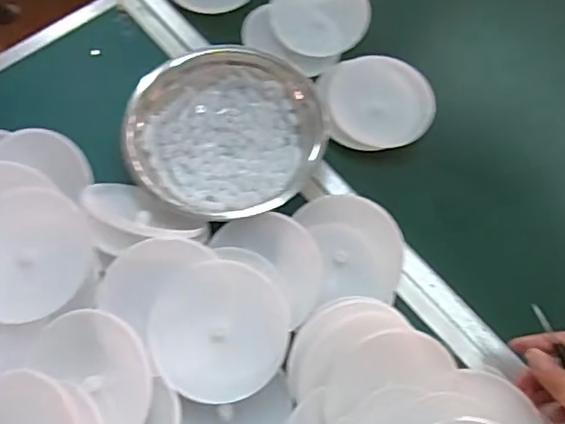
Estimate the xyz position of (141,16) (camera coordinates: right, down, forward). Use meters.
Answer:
(-0.168, -0.232, 0.683)

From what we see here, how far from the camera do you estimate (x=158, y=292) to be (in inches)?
18.42

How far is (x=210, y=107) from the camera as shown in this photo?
23.77 inches

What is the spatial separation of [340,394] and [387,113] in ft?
1.018

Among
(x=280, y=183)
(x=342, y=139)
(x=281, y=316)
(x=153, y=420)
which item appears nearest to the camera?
(x=153, y=420)

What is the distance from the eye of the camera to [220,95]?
1.987ft

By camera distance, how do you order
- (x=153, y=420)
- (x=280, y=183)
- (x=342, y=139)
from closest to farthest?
1. (x=153, y=420)
2. (x=280, y=183)
3. (x=342, y=139)

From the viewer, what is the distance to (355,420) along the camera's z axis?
44.5cm

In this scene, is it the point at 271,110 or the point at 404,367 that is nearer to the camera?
the point at 404,367

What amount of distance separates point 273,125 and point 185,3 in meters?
0.217

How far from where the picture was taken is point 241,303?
0.490m

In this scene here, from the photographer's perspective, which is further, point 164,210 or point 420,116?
point 420,116

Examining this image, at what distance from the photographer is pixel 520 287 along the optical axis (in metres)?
0.856

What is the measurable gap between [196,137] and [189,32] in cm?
15.6

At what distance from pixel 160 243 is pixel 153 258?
14 millimetres

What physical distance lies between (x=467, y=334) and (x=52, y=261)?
38.2 cm

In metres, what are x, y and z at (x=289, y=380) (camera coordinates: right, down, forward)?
(0.006, 0.139, 0.472)

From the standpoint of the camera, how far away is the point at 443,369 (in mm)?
464

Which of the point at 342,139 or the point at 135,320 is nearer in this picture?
the point at 135,320

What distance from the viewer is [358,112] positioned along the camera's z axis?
621 millimetres

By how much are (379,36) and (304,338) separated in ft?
3.049

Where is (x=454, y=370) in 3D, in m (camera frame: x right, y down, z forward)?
(0.139, 0.128, 0.463)

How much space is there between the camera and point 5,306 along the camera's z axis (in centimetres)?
47.3
